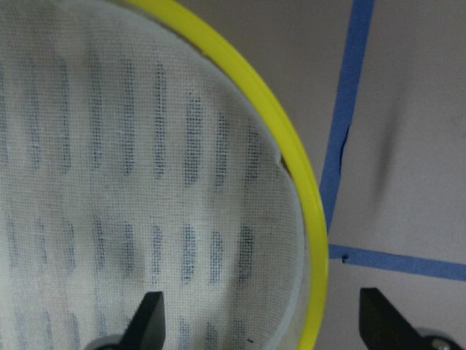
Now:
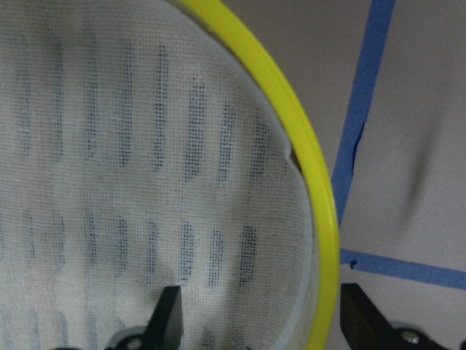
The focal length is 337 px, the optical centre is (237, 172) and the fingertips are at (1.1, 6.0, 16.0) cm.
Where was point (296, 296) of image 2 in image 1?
[291, 290]
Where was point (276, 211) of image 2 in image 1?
[270, 211]
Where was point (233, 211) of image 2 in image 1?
[230, 213]
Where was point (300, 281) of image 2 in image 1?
[294, 276]
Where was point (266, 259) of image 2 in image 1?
[262, 257]
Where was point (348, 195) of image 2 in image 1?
[337, 195]
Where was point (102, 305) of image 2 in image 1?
[111, 305]
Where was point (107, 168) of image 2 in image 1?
[112, 177]
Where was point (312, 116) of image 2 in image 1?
[301, 122]
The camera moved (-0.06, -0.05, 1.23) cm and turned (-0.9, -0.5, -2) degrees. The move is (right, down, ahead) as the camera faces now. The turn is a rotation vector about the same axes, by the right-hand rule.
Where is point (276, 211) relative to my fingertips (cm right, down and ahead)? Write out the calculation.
In image 1: (270, 211)
Lens distortion: small
Without the rotation = (270, 211) rotated by (0.9, 0.5, 2) degrees = (272, 207)
Shift in x = 272 - 276 = -4 px, too small to triangulate
Depth ≈ 14.0 cm
Right of the camera = (x - centre x) * depth / focal length = (276 - 237) * 14.0 / 337 = 1.6 cm
Down from the camera = (y - centre y) * depth / focal length = (211 - 172) * 14.0 / 337 = 1.6 cm
Offset = (right, down, depth) - fingertips = (1.6, 1.6, 14.0) - (1.1, 6.0, 16.0) = (0.5, -4.4, -2.0) cm
If I closed now, would that point be between the fingertips? no
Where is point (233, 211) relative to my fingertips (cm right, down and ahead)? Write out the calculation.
In image 1: (230, 213)
Lens distortion: small
Without the rotation = (230, 213) rotated by (0.9, 0.5, 2) degrees = (232, 207)
Shift in y = 207 - 211 = -4 px, too small to triangulate
Depth ≈ 14.4 cm
Right of the camera = (x - centre x) * depth / focal length = (233 - 237) * 14.4 / 337 = -0.2 cm
Down from the camera = (y - centre y) * depth / focal length = (211 - 172) * 14.4 / 337 = 1.7 cm
Offset = (right, down, depth) - fingertips = (-0.2, 1.7, 14.4) - (1.1, 6.0, 16.0) = (-1.3, -4.3, -1.6) cm
If I closed now, would that point be between the fingertips? no
